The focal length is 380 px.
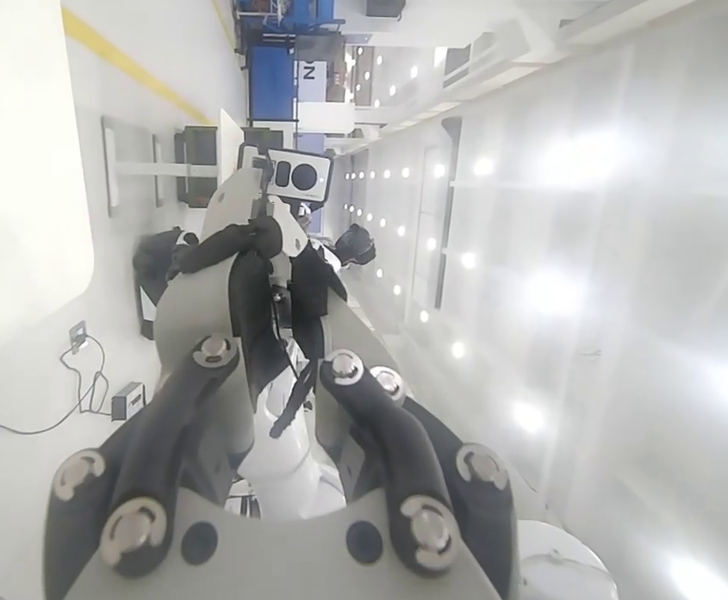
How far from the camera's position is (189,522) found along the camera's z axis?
0.061 metres

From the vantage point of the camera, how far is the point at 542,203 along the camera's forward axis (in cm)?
525.8

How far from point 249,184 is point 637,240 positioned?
516.5 centimetres

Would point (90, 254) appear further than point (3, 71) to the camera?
Yes

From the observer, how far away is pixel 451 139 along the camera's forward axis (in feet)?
21.146

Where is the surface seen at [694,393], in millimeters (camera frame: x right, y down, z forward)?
(2857, 792, 4157)

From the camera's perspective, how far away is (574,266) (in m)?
4.992

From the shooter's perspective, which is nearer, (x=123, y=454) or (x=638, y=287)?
(x=123, y=454)

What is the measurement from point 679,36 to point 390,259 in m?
4.569

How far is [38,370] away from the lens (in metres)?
1.294

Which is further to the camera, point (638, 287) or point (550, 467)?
point (550, 467)

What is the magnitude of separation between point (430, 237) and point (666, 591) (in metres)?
4.768

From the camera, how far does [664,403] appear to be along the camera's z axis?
4.365 metres

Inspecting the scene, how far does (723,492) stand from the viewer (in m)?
4.041

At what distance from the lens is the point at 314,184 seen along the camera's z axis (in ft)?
0.865

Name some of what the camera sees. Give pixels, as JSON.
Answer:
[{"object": "zip tie", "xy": [293, 409]}]

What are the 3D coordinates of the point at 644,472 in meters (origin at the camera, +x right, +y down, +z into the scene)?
(2.650, 1.643, 4.537)

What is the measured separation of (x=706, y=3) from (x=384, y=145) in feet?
13.410
